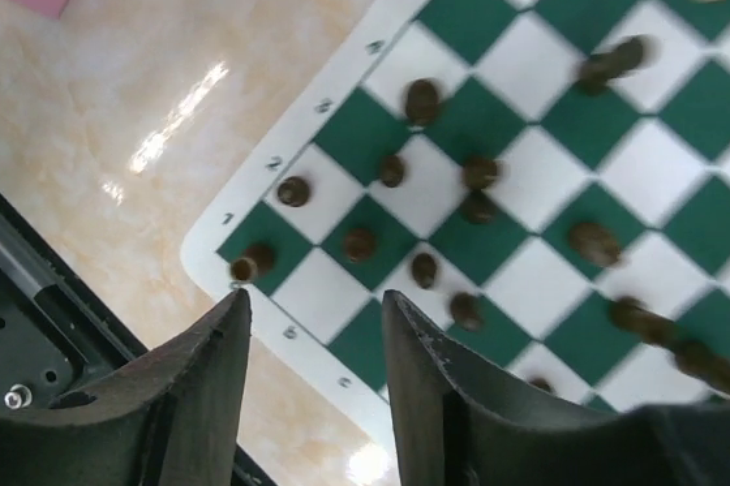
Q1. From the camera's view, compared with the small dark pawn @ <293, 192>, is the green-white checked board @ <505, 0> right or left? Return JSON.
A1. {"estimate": "right"}

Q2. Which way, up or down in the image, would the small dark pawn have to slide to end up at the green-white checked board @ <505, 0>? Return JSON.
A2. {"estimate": "up"}

